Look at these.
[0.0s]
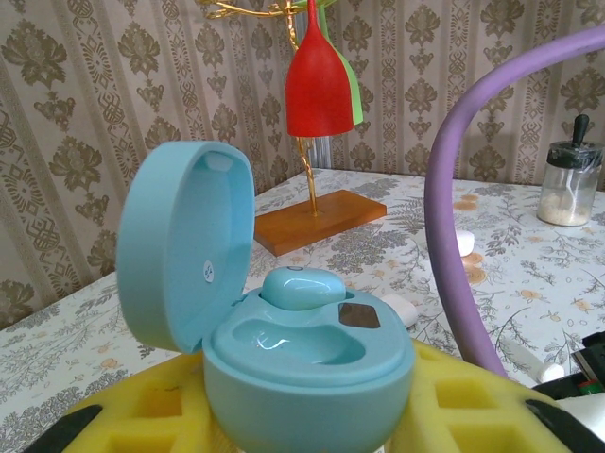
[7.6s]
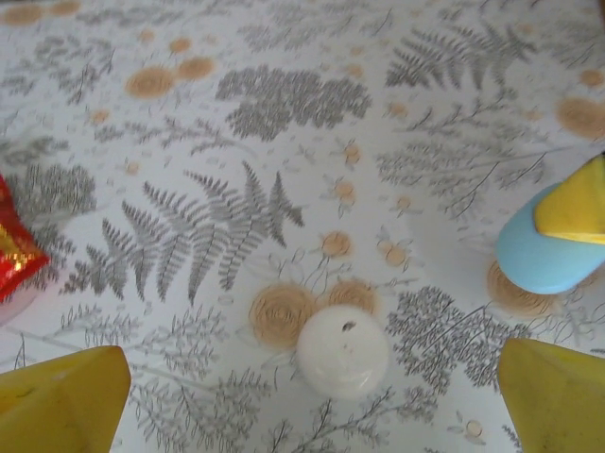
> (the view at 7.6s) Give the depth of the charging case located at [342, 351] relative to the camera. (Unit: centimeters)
18.8 centimetres
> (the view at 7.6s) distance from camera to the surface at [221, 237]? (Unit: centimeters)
24.4 centimetres
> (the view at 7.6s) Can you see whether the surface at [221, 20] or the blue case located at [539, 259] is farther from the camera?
the surface at [221, 20]
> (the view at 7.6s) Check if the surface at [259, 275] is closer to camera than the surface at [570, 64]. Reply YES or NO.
YES
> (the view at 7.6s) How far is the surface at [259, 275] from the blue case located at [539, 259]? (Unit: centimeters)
15.3 centimetres
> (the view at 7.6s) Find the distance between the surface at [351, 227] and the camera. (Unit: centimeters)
24.8 centimetres
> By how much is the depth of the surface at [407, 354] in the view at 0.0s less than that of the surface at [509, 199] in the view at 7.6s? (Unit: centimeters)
19.6 centimetres
